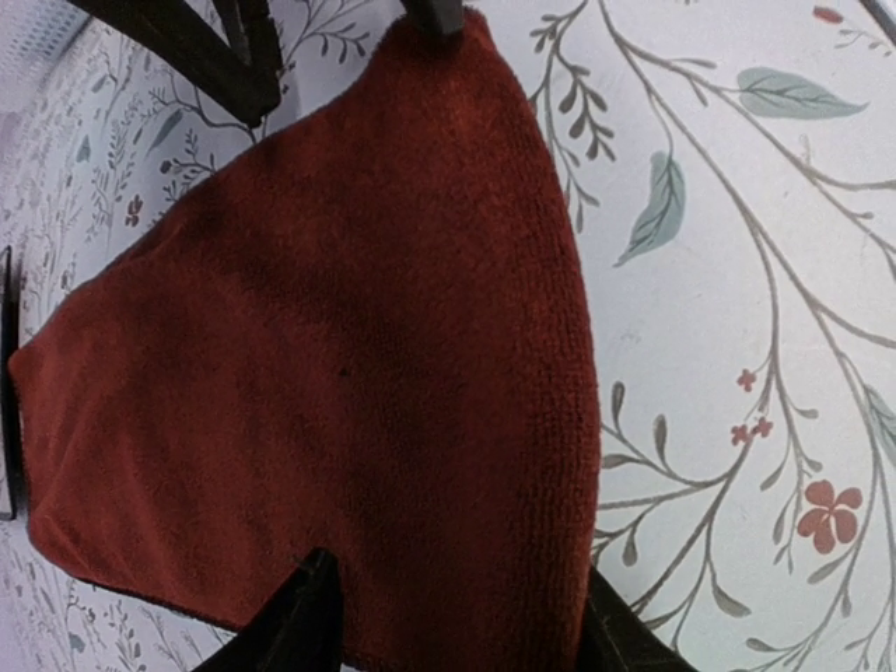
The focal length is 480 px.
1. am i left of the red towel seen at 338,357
No
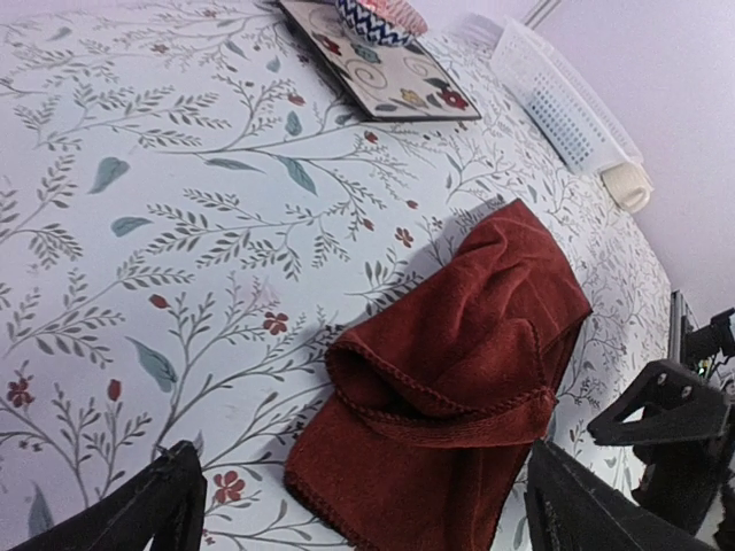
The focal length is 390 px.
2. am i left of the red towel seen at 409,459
Yes
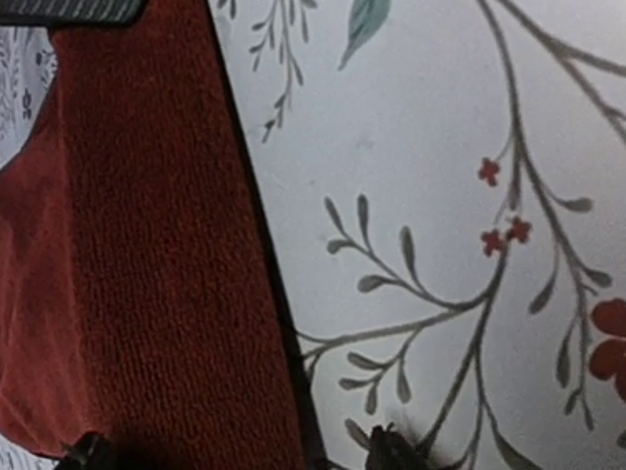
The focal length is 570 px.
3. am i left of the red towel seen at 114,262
No
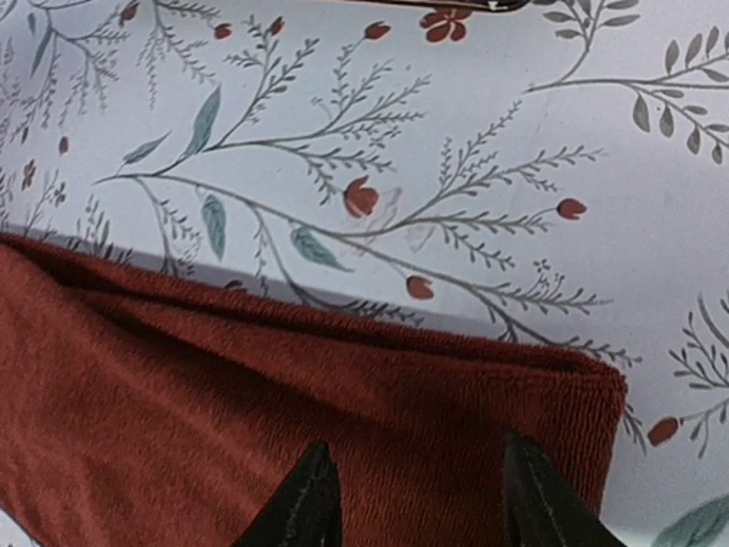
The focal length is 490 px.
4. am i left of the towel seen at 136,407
No
